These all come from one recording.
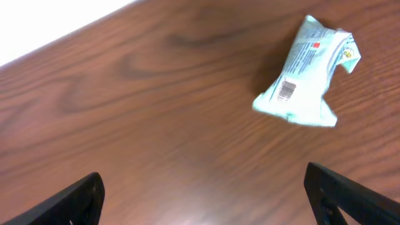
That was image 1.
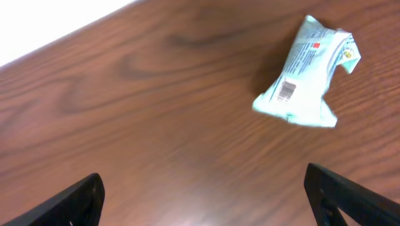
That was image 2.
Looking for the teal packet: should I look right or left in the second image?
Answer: right
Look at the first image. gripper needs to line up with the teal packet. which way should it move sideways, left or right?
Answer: right
